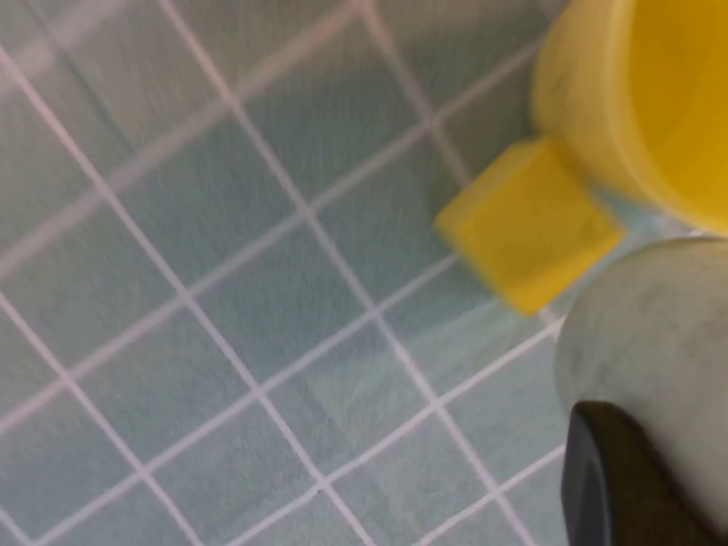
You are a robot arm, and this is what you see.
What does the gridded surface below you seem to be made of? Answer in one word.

Tile

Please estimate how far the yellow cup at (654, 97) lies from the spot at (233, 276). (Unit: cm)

Approximately 15.3 centimetres.

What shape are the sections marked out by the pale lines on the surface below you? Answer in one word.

Square

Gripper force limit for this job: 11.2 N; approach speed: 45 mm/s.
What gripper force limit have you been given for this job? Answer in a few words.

11.2 N

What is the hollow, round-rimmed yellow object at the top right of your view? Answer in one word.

Cup

